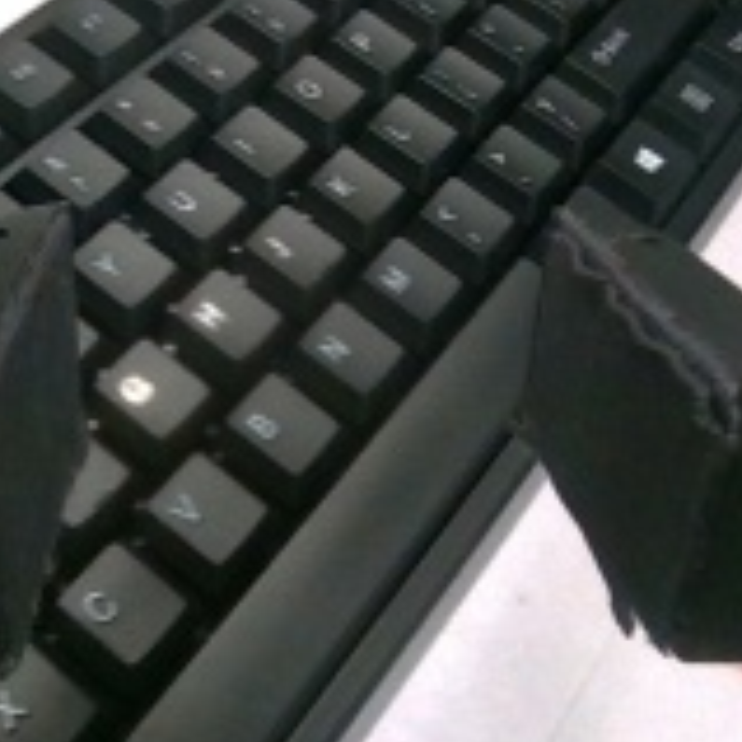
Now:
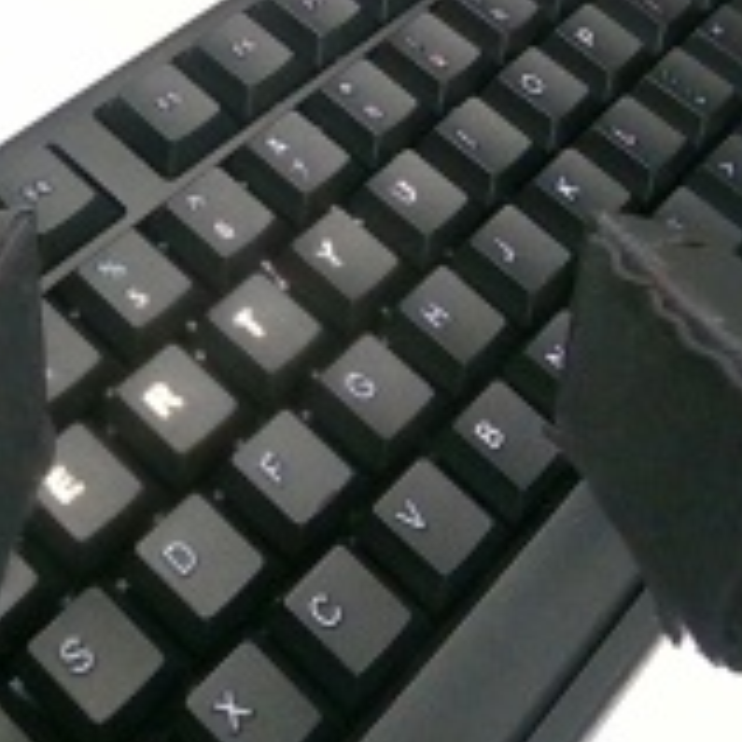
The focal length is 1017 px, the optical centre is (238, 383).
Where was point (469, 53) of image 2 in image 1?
[247, 64]
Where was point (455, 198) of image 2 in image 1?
[233, 203]
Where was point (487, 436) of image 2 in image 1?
[263, 427]
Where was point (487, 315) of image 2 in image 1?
[263, 311]
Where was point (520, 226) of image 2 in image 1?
[296, 225]
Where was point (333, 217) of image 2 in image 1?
[112, 228]
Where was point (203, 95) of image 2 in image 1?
out of view
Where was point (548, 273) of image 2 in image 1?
[322, 267]
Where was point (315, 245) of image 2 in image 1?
[93, 256]
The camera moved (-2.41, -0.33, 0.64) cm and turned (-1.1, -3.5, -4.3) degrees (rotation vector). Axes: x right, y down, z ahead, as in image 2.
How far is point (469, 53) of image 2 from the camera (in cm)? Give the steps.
Match in image 1: (247, 64)
Lens distortion: small
With the camera's turn undone = (247, 64) rotated by (1.1, 3.5, 4.3) degrees = (334, 45)
Shift in x = 334 - 469 = -135 px
Pixels from centre = 334 - 238 = 96 px
Depth = (focal length × move right - pixels from centre × move ahead) / shift = (1017 × (-2.41) - 96 × 0.64) / (-135) = (-2450.97 - 61.44) / (-135) = -2512.41 / (-135) = 18.6 cm
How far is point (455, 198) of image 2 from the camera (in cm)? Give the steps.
Match in image 1: (233, 203)
Lens distortion: small
With the camera's turn undone = (233, 203) rotated by (1.1, 3.5, 4.3) degrees = (310, 185)
Shift in x = 310 - 455 = -145 px
Pixels from centre = 310 - 238 = 72 px
Depth = (focal length × move right - pixels from centre × move ahead) / shift = (1017 × (-2.41) - 72 × 0.64) / (-145) = (-2450.97 - 46.08) / (-145) = -2497.05 / (-145) = 17.2 cm
